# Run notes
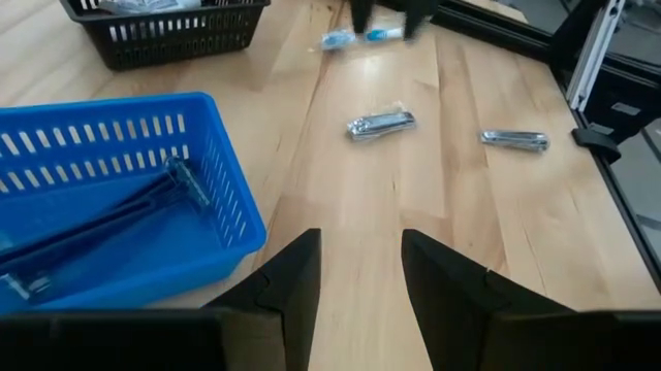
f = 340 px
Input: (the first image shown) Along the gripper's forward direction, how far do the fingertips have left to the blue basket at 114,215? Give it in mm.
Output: 82 mm
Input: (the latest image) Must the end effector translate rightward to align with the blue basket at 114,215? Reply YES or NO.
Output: NO
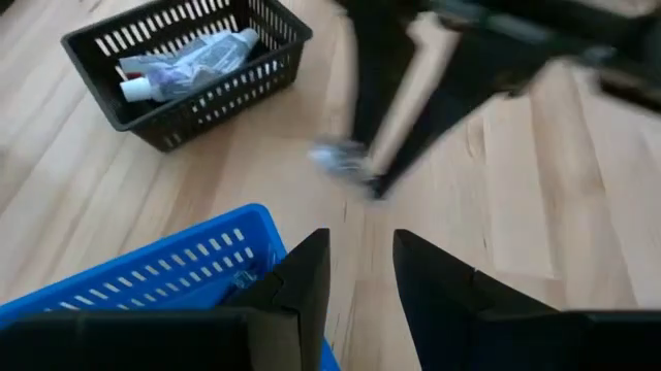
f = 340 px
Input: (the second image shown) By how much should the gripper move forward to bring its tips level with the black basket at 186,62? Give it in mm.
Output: 204 mm
